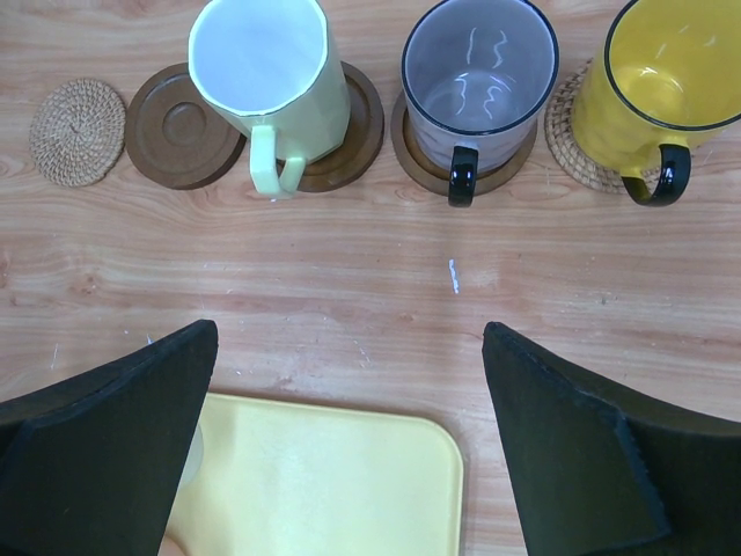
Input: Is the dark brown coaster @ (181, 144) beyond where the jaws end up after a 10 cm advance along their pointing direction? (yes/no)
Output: yes
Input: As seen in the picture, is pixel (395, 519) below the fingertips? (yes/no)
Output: yes
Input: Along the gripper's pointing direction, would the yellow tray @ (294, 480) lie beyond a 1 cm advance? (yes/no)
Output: yes
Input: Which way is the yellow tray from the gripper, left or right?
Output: left
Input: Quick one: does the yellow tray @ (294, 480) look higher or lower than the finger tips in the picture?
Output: lower
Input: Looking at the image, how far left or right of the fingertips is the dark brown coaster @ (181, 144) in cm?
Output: 15.1 cm left
